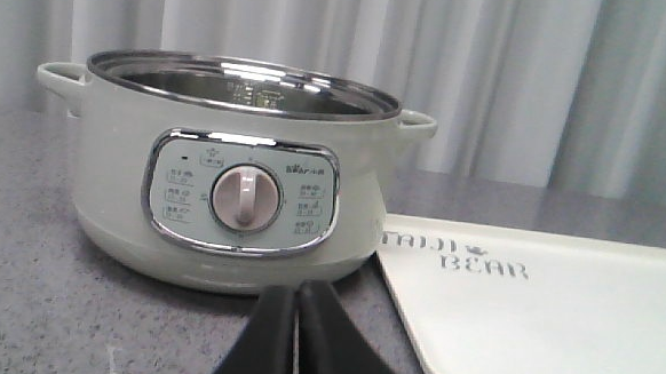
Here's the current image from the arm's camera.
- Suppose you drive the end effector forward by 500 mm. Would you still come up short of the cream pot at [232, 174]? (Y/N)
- N
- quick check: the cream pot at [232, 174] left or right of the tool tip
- Hmm, left.
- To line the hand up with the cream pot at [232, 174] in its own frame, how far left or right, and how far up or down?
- Shift 31 mm left and 44 mm down.
